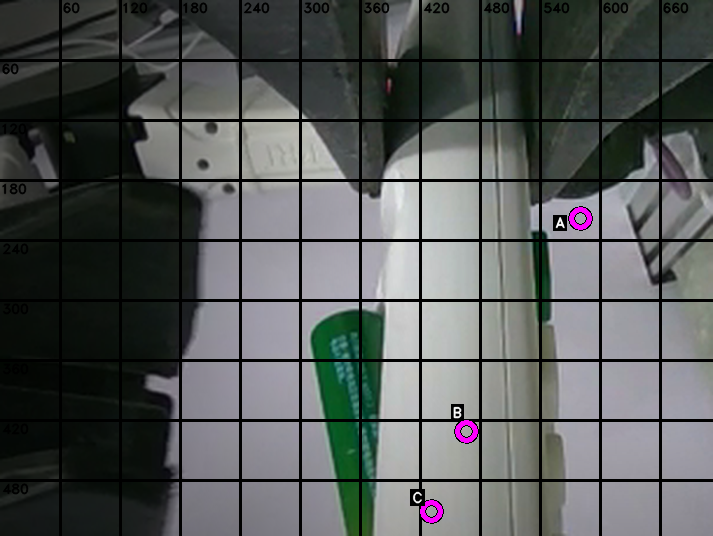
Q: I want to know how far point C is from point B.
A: 9 millimeters.
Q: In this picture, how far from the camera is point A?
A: 763 millimeters.
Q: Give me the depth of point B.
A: 92 millimeters.
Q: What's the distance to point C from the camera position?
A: 88 millimeters.
